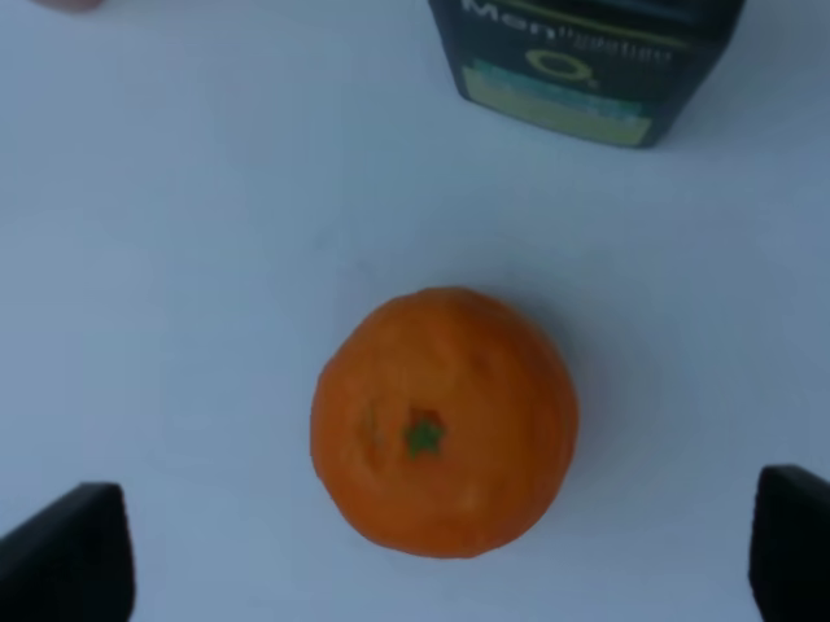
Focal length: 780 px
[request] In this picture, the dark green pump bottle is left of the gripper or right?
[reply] Right
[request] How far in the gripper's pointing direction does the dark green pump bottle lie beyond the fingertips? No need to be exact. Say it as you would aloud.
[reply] Eight centimetres
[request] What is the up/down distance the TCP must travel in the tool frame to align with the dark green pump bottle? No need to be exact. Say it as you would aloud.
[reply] Up: six centimetres
